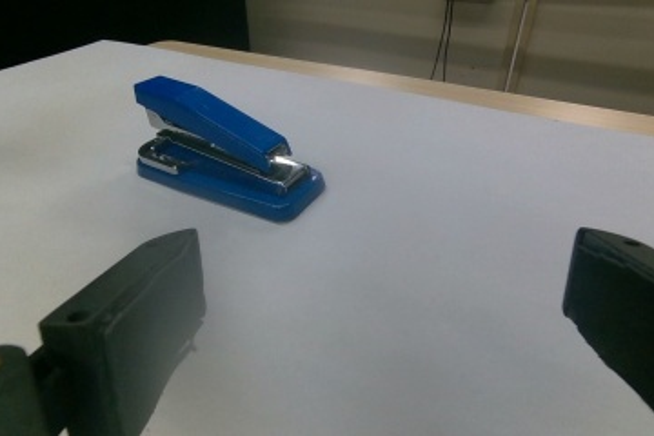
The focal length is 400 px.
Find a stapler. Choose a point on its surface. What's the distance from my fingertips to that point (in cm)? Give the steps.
Where the fingertips would meet: at (379, 240), depth ~ 11.2 cm
Stapler: at (217, 155), depth ~ 25.0 cm
Ahead = object depth - fingertip depth = 25.0 - 11.2 = 13.8 cm
Right of the fingertips ~ -9.2 cm
Down from the fingertips ~ -4.6 cm
Distance = sqrt(ahead**2 + right**2 + down**2) = sqrt(13.8**2 + (-9.2)**2 + (-4.6)**2) = 17.2 cm
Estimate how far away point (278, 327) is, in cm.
17.7
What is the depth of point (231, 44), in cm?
123.9
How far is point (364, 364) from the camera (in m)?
0.162
